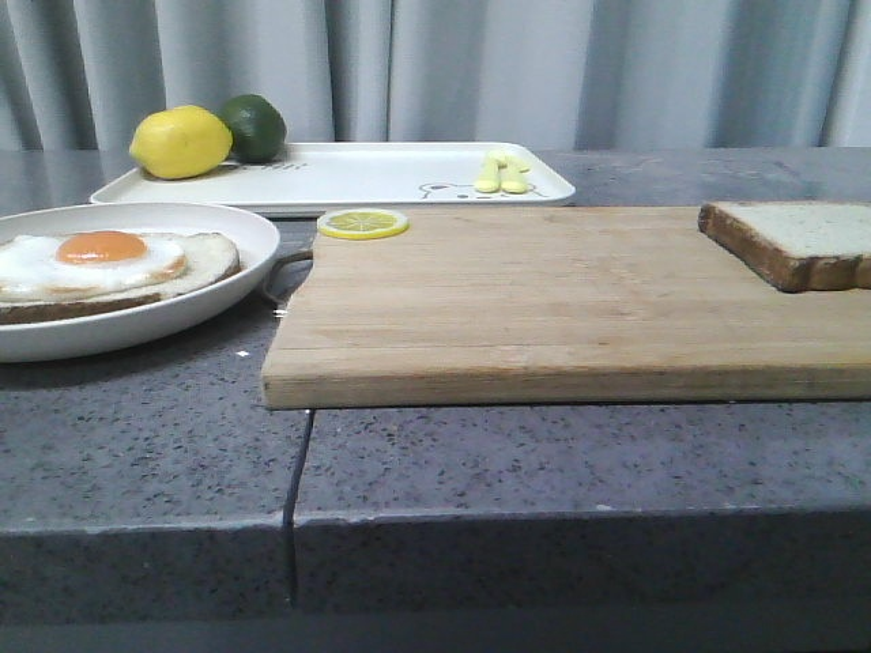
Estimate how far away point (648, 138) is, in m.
0.856
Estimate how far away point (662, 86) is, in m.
0.832
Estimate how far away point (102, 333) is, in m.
0.274
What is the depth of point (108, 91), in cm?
77.0
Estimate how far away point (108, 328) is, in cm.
27.4
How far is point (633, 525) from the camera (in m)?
0.211
